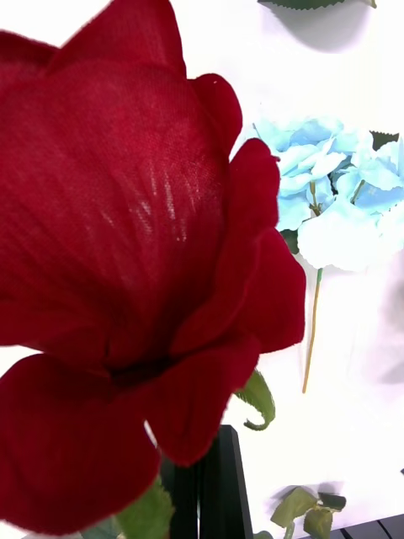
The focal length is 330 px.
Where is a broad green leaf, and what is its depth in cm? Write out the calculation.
Pixel: (298, 502)
Edges: (275, 523), (310, 492)
Size in the image = sqrt((310 - 275)**2 + (523 - 492)**2) = 47 px
Physical size ~ 5.9 cm
Depth = focal length * physical size / size in the image = 330 * 5.9 / 47 = 41.4 cm
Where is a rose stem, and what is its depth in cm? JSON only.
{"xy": [315, 307], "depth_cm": 35.1}
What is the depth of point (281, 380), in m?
0.361
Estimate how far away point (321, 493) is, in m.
0.416
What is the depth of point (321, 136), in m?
0.239
